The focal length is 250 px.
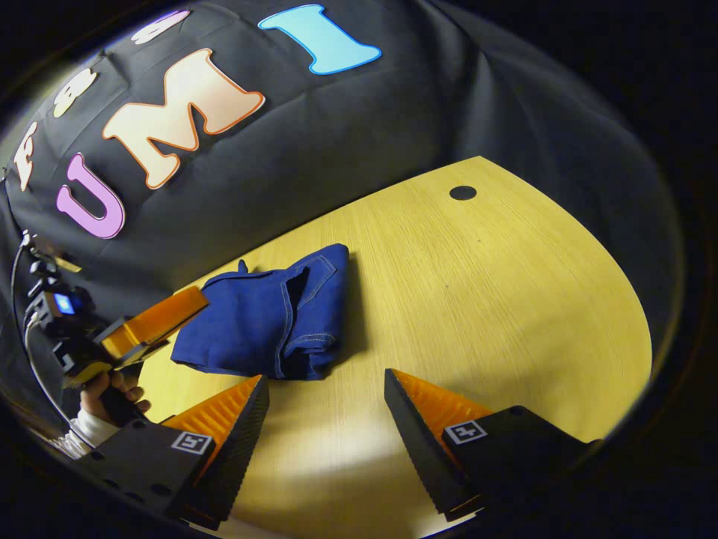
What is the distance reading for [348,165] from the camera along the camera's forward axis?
524 mm

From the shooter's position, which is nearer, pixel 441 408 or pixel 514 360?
pixel 441 408

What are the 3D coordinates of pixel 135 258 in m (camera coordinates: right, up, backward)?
(-0.748, 0.050, -0.550)

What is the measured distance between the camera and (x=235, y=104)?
35.6cm

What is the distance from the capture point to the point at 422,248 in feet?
1.261

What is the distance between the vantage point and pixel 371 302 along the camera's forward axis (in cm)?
35.6

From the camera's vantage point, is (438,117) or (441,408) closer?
(441,408)

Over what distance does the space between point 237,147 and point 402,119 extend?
0.390m

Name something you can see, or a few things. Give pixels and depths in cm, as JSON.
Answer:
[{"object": "jeans", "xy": [269, 318], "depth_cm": 34.6}]

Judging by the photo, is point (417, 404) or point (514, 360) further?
point (514, 360)

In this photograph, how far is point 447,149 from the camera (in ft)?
1.739

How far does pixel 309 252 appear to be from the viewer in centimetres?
52.5

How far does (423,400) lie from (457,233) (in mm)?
327

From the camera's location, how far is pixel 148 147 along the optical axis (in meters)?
0.340

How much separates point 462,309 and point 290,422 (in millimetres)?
284

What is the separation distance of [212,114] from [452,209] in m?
0.564

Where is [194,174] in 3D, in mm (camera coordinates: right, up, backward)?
(-394, 276, -445)

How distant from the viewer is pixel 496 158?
21.32 inches
